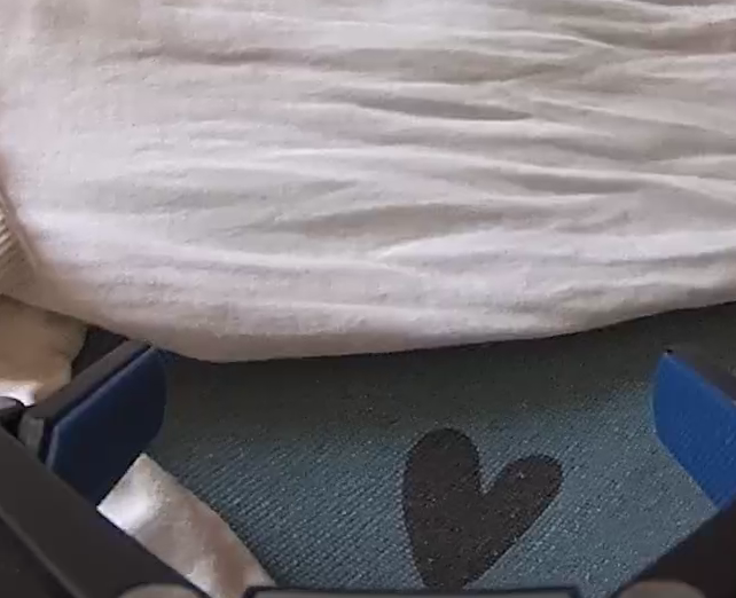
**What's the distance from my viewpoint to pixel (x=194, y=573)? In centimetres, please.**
The depth of pixel (x=194, y=573) is 16.8 centimetres.

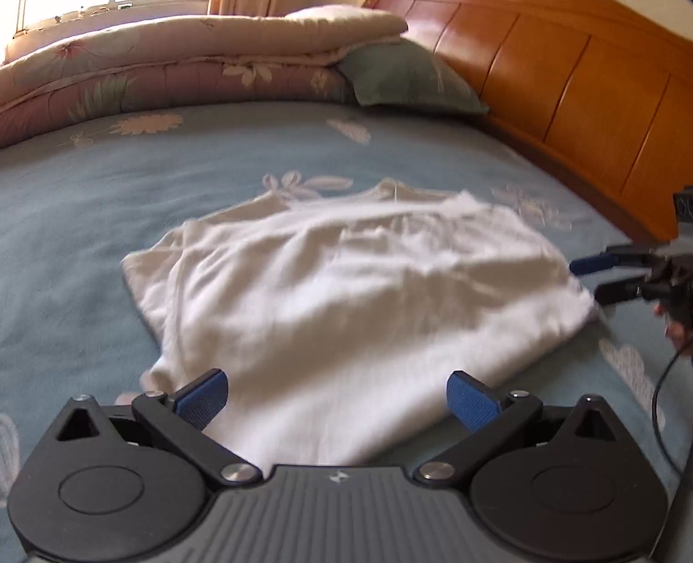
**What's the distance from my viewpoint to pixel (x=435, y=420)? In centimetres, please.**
The depth of pixel (x=435, y=420) is 19.4 centimetres.

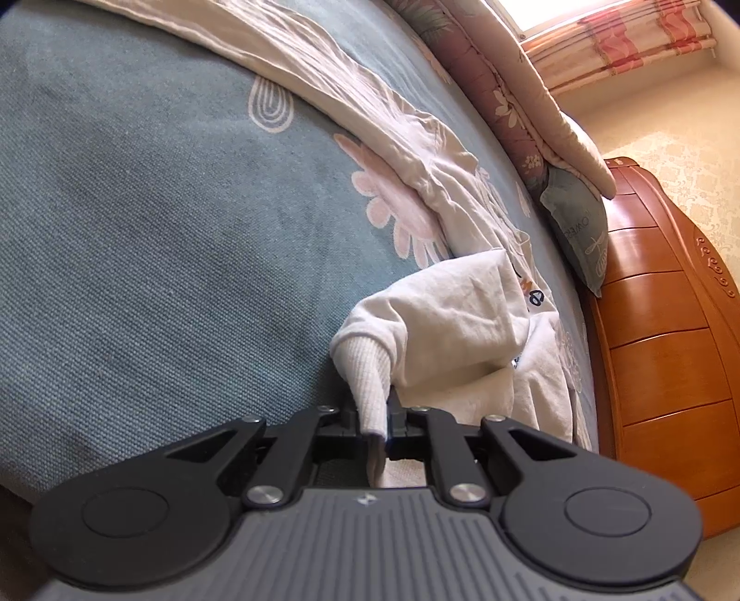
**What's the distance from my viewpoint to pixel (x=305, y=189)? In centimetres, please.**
The depth of pixel (x=305, y=189) is 17.5 centimetres.

